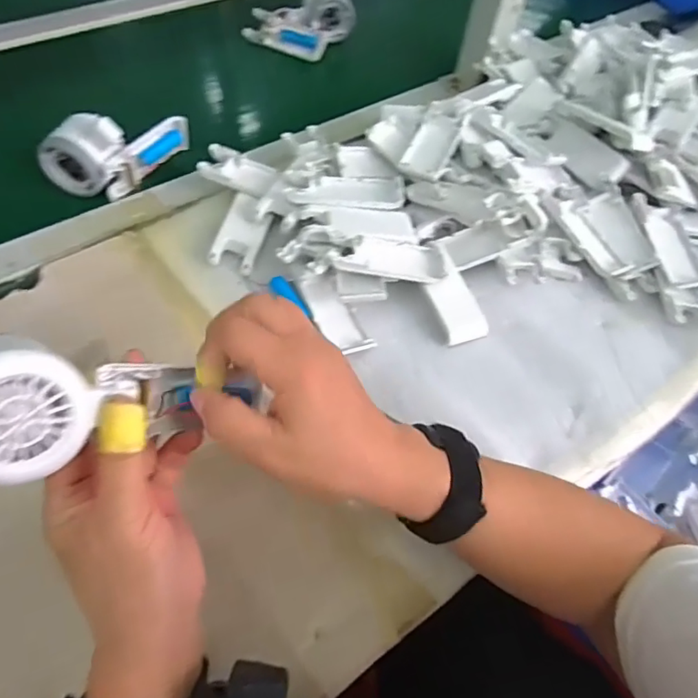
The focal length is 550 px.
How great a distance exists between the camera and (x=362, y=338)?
458 millimetres

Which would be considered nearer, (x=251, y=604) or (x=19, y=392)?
(x=19, y=392)

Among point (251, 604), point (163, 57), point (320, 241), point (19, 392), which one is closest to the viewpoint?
point (19, 392)

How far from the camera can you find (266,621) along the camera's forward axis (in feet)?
1.168

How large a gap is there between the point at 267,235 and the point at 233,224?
3.2 centimetres

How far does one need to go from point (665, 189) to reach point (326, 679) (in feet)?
1.679

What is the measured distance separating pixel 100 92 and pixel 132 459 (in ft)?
2.494

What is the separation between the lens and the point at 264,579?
0.372 m

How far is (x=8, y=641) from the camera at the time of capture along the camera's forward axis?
1.427ft

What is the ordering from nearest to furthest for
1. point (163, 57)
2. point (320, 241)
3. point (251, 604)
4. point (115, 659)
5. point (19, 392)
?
point (19, 392) → point (115, 659) → point (251, 604) → point (320, 241) → point (163, 57)

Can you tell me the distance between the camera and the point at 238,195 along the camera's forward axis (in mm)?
512

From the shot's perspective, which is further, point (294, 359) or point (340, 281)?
point (340, 281)

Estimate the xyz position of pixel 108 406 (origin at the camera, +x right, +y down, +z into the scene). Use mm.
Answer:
(-114, 27, 261)

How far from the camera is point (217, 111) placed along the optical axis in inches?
36.20

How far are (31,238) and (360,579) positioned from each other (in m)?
0.401

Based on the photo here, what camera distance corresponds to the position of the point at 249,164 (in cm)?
52.1

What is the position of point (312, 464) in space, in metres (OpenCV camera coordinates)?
(-0.018, 0.057, 0.273)

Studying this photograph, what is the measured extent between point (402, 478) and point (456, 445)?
1.93 inches

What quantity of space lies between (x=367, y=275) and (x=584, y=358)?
19.9cm

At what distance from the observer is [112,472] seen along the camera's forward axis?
0.834 ft

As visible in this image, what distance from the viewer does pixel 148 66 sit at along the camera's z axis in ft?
2.776

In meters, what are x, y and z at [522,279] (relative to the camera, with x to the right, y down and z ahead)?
(0.156, -0.063, 0.495)

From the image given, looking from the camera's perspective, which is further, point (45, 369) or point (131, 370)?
point (131, 370)
